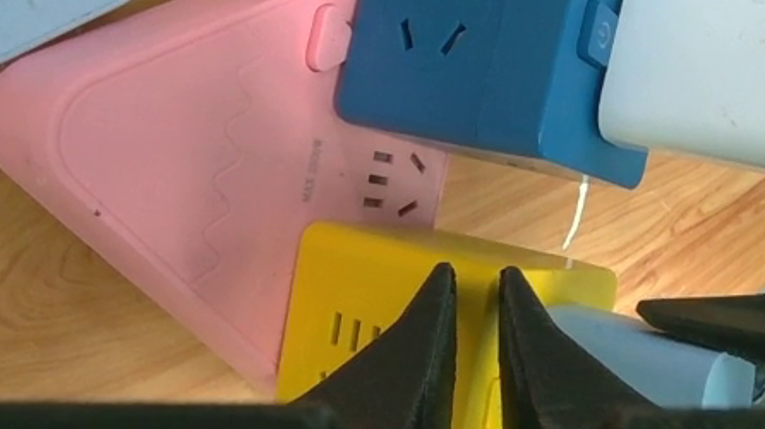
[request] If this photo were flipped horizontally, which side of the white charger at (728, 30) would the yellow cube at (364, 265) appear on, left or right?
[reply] right
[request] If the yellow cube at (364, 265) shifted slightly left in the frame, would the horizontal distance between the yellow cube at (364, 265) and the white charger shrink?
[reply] no
